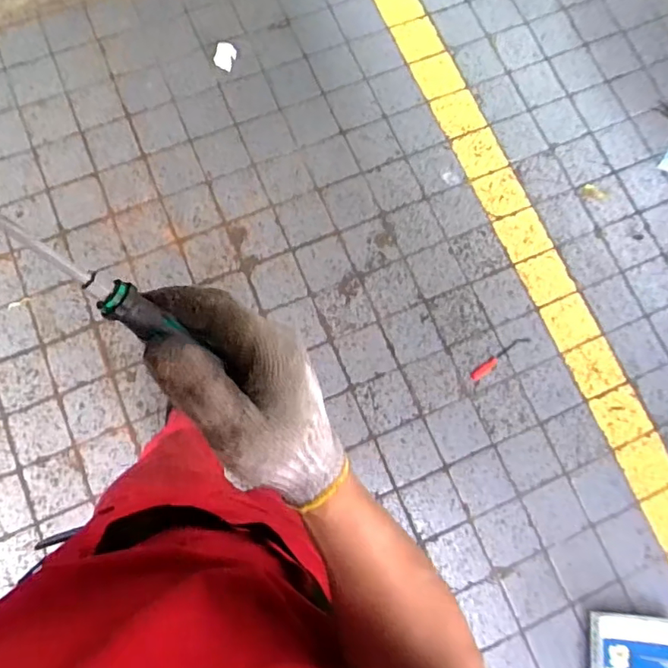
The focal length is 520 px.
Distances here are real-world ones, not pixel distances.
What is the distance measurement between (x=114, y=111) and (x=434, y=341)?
1.255m

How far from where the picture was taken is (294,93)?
5.567ft

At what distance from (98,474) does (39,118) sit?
44.49 inches

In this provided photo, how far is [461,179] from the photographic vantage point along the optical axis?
1608mm

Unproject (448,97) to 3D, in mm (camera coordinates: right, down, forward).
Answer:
(373, -772, 1687)

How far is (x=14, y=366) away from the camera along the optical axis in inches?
58.15

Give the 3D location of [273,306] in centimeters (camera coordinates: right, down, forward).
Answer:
(-18.0, -8.3, 154.3)

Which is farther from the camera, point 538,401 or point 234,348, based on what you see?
point 538,401

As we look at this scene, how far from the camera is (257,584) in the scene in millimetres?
415

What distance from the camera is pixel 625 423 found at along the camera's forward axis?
59.00 inches

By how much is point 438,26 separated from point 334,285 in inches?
38.97

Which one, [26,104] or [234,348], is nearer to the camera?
[234,348]

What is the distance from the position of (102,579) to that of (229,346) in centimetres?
23.9

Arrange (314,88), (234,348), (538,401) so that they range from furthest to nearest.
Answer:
(314,88)
(538,401)
(234,348)

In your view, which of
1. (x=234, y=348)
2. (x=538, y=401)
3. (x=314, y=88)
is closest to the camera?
(x=234, y=348)

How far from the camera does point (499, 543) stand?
1476 mm

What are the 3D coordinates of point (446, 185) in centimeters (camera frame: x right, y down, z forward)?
(35.4, -46.7, 162.4)

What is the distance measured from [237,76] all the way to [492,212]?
37.29 inches

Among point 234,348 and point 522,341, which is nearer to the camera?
point 234,348

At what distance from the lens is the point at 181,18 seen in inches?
68.59

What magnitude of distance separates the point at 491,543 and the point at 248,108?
1532 mm

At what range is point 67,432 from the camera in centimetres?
145.0

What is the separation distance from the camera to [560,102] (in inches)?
66.67
